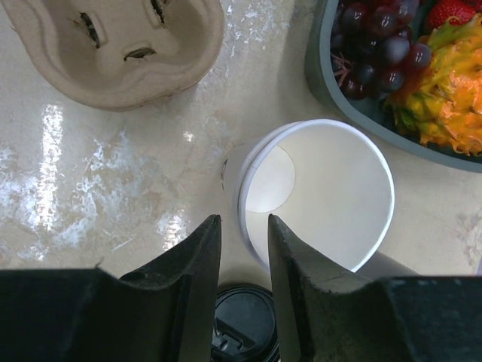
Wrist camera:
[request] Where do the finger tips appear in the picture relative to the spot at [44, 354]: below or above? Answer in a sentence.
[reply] The finger tips appear above the spot at [44, 354] in the picture.
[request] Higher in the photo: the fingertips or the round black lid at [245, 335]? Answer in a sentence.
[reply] The fingertips are higher in the photo.
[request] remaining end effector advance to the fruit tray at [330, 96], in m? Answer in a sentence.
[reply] Moving straight along its axis, the tool tip reaches the level of the fruit tray at [330, 96] after 0.104 metres.
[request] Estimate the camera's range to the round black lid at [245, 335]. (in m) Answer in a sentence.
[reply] The round black lid at [245, 335] sits 0.280 metres from the camera.
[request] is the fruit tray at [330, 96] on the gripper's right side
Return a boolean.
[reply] true
